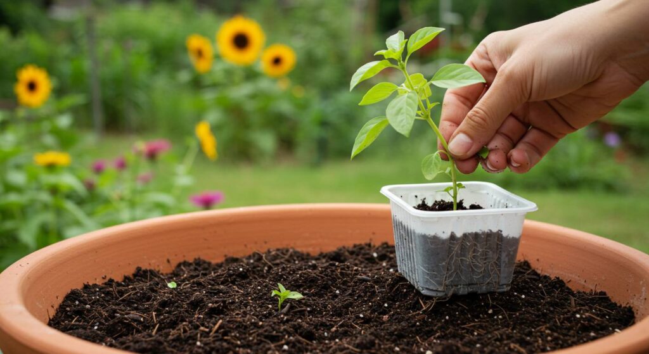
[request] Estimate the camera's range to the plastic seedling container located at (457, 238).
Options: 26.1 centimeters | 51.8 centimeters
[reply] 51.8 centimeters
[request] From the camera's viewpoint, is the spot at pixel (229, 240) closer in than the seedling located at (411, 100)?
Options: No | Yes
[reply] No
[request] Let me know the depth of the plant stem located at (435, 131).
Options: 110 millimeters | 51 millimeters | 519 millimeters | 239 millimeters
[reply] 519 millimeters
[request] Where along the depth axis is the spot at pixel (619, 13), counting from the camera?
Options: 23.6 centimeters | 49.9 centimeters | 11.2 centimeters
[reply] 49.9 centimeters
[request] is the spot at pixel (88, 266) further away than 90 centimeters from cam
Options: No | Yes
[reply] No
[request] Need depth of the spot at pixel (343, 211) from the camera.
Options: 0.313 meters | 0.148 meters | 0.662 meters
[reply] 0.662 meters
